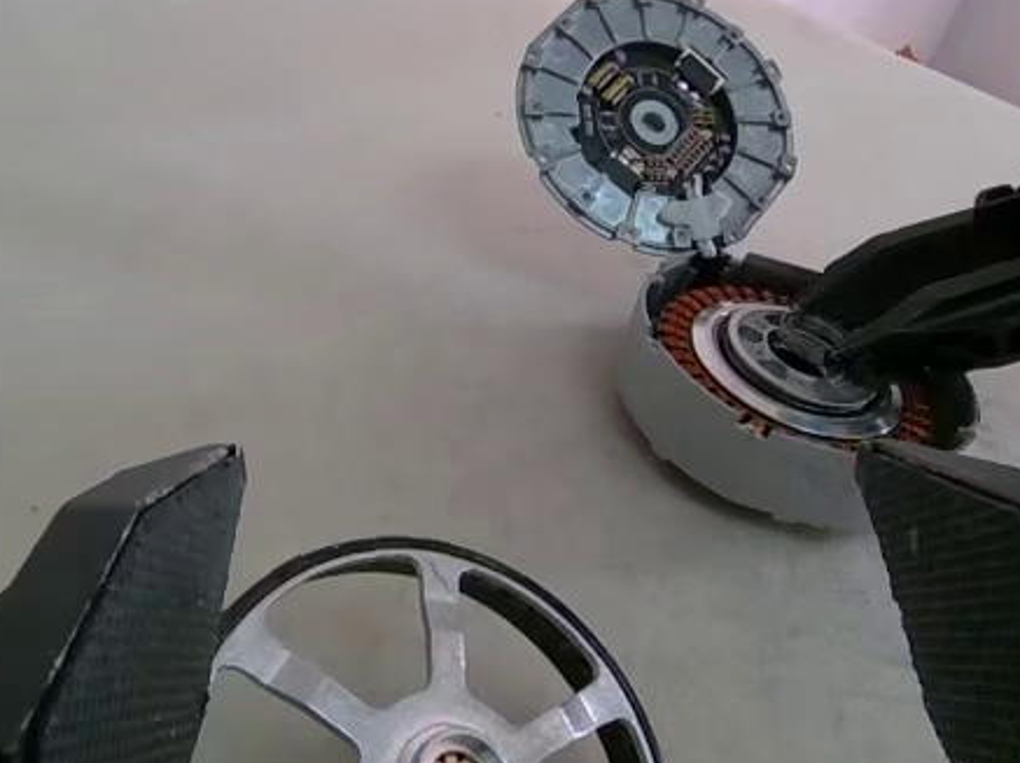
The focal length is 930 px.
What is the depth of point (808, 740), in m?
0.18
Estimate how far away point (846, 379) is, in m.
0.23
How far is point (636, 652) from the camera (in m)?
0.18
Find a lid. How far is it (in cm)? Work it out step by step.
Position in the image: (654, 122)
Endpoints: (549, 28), (760, 215)
Span in pixels = √((760 - 549)² + (215 - 28)²) = 282 px
Actual span ≈ 7.8 cm
Distance = focal length × actual span / span in pixels = 930 × 7.8 / 282 = 25.7 cm
